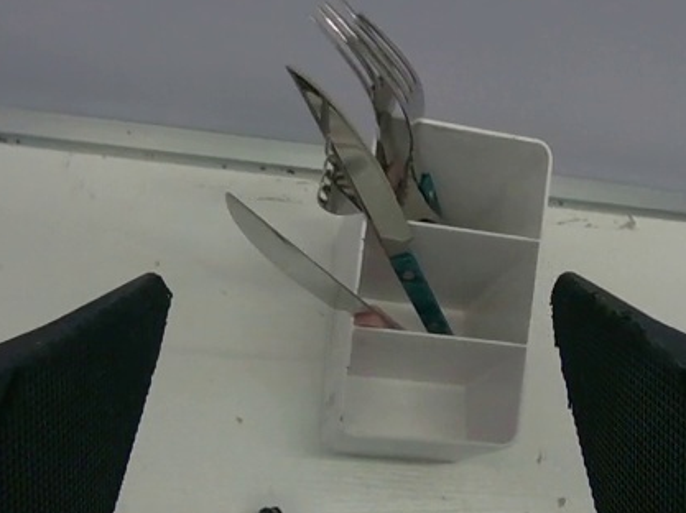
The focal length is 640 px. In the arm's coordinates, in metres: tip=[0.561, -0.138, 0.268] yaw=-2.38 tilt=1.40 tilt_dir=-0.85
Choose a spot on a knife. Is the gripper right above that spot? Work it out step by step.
Knife: pixel (361, 166)
Going straight down, the gripper lands at: (266, 489)
Gap right in the picture ~ 0.020 m
Gap up in the picture ~ 0.115 m
Picture right, in the arm's axes = (cos(yaw), sin(yaw)) = (cos(-2.38), sin(-2.38)) = (-0.724, -0.690)
Picture up, in the arm's axes = (-sin(yaw), cos(yaw)) = (0.690, -0.724)
Move = gap right * picture right + gap up * picture up = 0.020 * (-0.724, -0.690) + 0.115 * (0.690, -0.724) = (0.065, -0.097) m
New position = tip + move = (0.561, -0.138) + (0.065, -0.097) = (0.626, -0.235) m
Distance to move = sqrt(0.065**2 + (-0.097)**2) = 0.117 m
Lined up (within 0.02 m)? 0.117 >= 0.02, so no
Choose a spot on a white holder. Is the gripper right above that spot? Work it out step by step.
White holder: pixel (412, 393)
Going straight down, the gripper lands at: (266, 489)
Gap right in the picture ~ 0.084 m
Gap up in the picture ~ 0.057 m
Picture right, in the arm's axes = (cos(yaw), sin(yaw)) = (cos(-2.38), sin(-2.38)) = (-0.724, -0.690)
Picture up, in the arm's axes = (-sin(yaw), cos(yaw)) = (0.690, -0.724)
Move = gap right * picture right + gap up * picture up = 0.084 * (-0.724, -0.690) + 0.057 * (0.690, -0.724) = (-0.021, -0.099) m
New position = tip + move = (0.561, -0.138) + (-0.021, -0.099) = (0.540, -0.237) m
Distance to move = sqrt((-0.021)**2 + (-0.099)**2) = 0.101 m
Lined up (within 0.02 m)? 0.101 >= 0.02, so no
